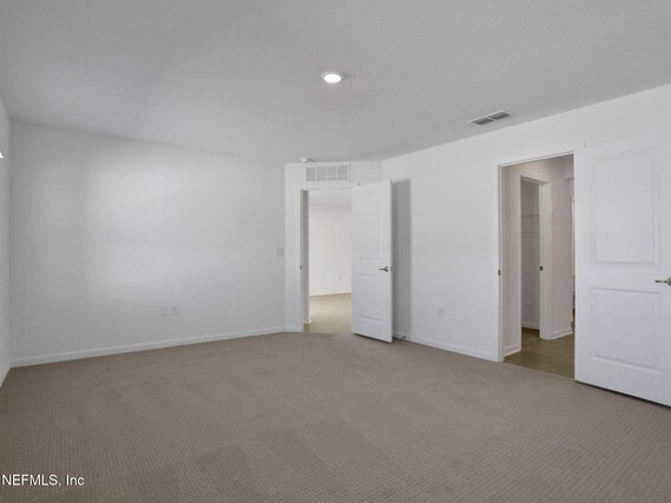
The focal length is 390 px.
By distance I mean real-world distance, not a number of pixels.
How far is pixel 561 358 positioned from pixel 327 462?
11.1 ft

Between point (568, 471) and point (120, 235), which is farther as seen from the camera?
point (120, 235)

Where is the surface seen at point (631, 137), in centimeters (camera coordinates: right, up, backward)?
(245, 95, -325)

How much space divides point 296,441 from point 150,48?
2.70 m

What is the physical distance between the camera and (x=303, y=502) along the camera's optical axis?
6.00 ft

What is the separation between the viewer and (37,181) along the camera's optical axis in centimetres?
409

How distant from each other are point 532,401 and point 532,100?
253cm

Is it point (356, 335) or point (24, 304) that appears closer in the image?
point (24, 304)

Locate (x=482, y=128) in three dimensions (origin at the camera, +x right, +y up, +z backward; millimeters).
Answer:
(1581, 1316, -4194)

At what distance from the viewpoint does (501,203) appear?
4255mm

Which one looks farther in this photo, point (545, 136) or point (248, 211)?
point (248, 211)

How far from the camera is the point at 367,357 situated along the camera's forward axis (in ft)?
14.4

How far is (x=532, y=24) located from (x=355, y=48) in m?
1.05

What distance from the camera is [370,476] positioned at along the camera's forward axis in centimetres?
204

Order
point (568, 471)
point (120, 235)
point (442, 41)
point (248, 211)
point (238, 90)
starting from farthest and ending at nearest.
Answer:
1. point (248, 211)
2. point (120, 235)
3. point (238, 90)
4. point (442, 41)
5. point (568, 471)

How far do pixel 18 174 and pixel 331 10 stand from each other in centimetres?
379

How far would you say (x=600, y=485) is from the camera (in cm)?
196

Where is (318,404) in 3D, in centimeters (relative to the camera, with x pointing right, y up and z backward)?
(-13, -118, -300)

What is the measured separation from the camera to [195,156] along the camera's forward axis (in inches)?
200

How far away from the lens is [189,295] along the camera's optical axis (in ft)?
16.5

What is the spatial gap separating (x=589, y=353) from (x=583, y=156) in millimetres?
1763

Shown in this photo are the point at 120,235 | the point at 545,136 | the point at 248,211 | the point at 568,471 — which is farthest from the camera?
the point at 248,211

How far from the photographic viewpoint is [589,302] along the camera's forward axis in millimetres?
3456
